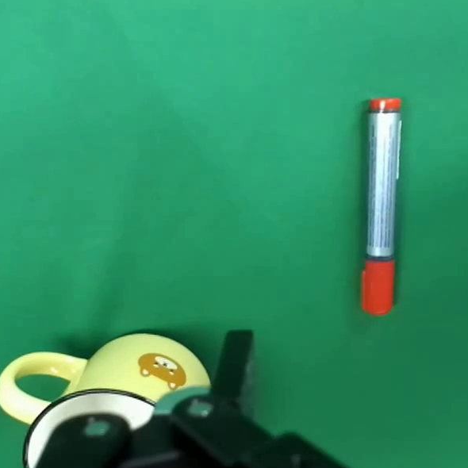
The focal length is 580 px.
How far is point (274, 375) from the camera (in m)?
0.392
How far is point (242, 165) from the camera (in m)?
0.344
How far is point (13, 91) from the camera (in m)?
0.331
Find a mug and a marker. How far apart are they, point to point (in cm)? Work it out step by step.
Mug: pixel (141, 366), depth: about 33.0 cm
Marker: pixel (385, 106), depth: about 31.8 cm
Difference in the image plane: about 19.8 cm
Depth difference = 33.0 - 31.8 = 1.2 cm
Total distance = sqrt(difference in the image plane^2 + depth difference^2) = sqrt(19.8^2 + 1.2^2) = 19.8 cm
